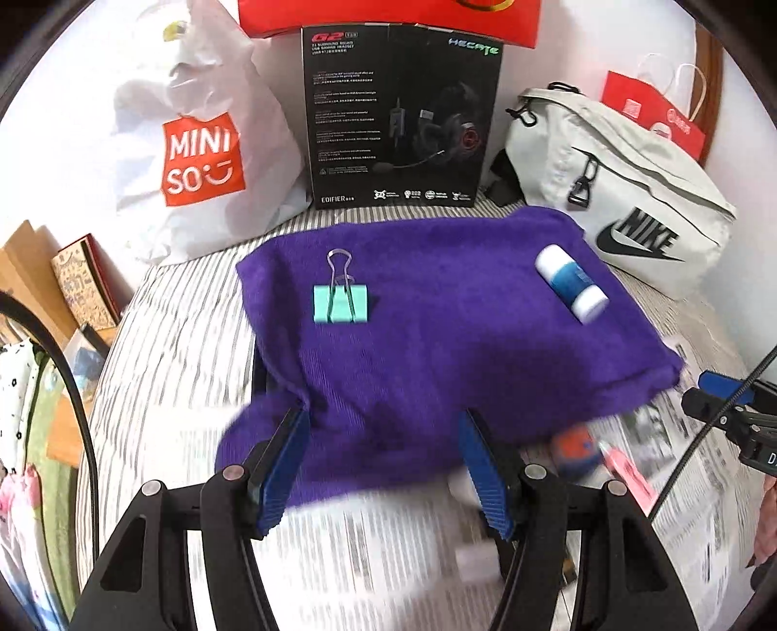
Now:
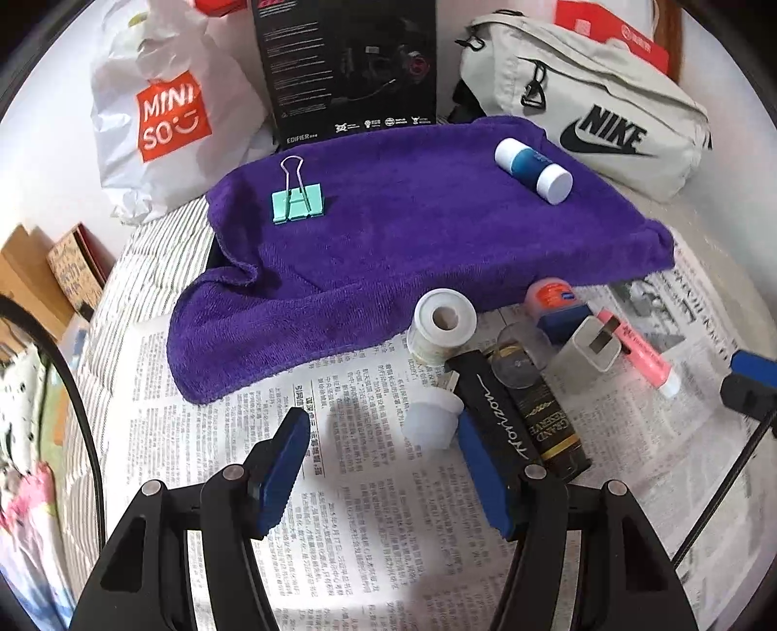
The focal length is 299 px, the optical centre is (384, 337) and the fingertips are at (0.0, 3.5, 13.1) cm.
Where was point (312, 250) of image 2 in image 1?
[358, 370]
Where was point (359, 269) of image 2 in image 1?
[406, 398]
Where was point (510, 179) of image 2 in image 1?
[548, 290]
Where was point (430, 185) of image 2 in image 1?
[476, 292]
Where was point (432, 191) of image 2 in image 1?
[477, 301]
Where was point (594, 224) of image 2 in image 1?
[619, 348]
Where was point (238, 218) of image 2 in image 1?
[278, 315]
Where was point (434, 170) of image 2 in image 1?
[479, 272]
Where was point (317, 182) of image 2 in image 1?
[363, 281]
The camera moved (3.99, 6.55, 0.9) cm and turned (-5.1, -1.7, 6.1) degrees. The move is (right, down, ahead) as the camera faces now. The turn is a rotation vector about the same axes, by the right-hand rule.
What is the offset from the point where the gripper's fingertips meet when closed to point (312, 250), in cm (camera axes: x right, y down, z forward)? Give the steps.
Same point in image 1: (358, 370)
Lens distortion: small
With the camera's turn undone = (358, 370) rotated by (5.1, 1.7, -6.1) degrees = (369, 345)
Disparity in y = 345 − 250 = 95 px
Pixels from centre = 345 − 337 = 8 px
Depth = (focal length × move down − pixels from centre × move ahead) / disparity = (299 × 6.55 − 8 × 0.9) / 95 = (1958.45 − 7.2) / 95 = 1951.25 / 95 = 20.5 cm
Right of the camera ≈ -5.2 cm
Down from the camera ≈ -6.3 cm
Offset = (right, down, depth) − fingertips = (-5.2, -6.3, 20.5) − (0.0, 3.5, 13.1) = (-5.2, -9.8, 7.4) cm
Between the fingers? no
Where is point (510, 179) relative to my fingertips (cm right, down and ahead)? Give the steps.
Same point in image 1: (548, 290)
Lens distortion: too large to triangulate
Depth ≈ 24.0 cm
Right of the camera ≈ 12.1 cm
Down from the camera ≈ -15.2 cm
Offset = (right, down, depth) − fingertips = (12.1, -15.2, 24.0) − (0.0, 3.5, 13.1) = (12.1, -18.7, 10.9) cm
Between the fingers? no
